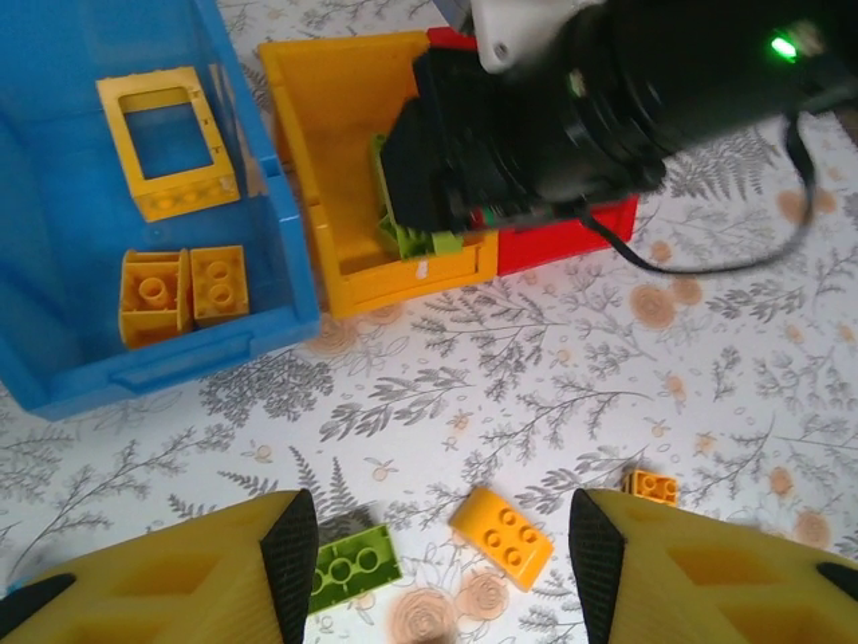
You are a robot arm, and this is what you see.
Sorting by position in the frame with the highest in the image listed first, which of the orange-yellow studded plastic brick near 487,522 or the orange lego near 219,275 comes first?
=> the orange lego
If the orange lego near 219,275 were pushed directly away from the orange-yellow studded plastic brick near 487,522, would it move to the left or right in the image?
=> left
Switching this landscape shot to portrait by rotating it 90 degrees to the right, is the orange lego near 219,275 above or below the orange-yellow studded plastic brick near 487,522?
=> above
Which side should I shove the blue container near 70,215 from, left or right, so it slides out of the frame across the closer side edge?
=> right
